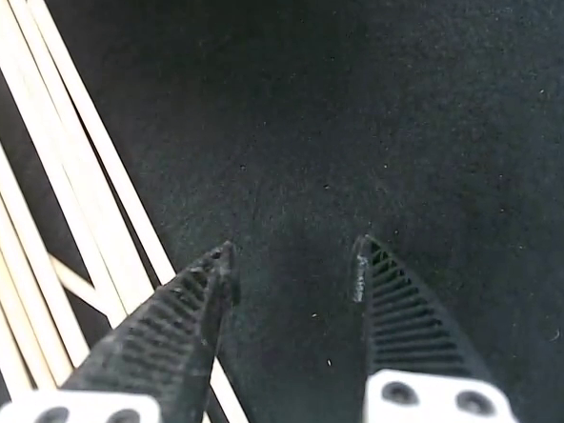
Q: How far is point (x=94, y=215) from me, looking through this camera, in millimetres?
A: 153 millimetres
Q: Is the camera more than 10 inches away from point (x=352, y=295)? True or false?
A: false
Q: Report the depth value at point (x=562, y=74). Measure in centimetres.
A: 20.1 centimetres
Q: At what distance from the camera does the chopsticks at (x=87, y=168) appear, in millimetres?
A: 155 millimetres
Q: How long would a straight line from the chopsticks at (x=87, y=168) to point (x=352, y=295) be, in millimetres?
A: 110 millimetres
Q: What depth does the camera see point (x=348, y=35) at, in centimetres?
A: 18.2 centimetres
